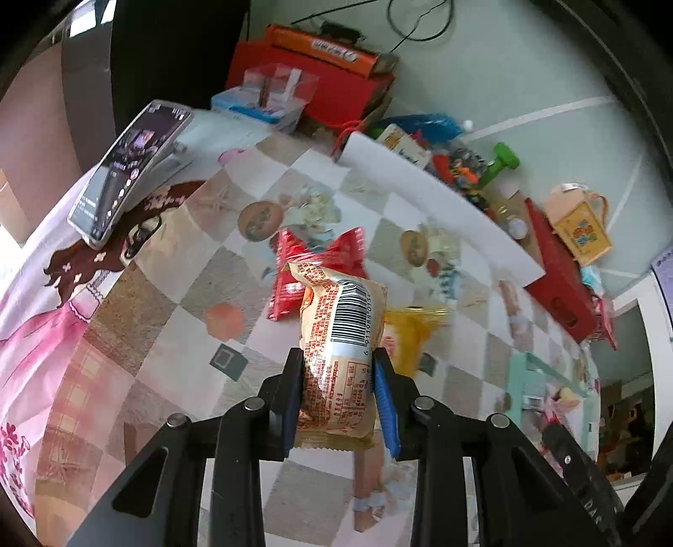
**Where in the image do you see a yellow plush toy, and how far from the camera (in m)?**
No yellow plush toy visible.

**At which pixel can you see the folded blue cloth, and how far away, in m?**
No folded blue cloth in this image.

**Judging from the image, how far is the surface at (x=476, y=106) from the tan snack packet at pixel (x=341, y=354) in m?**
0.645 m.

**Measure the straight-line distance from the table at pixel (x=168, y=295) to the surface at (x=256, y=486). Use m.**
0.172 m.

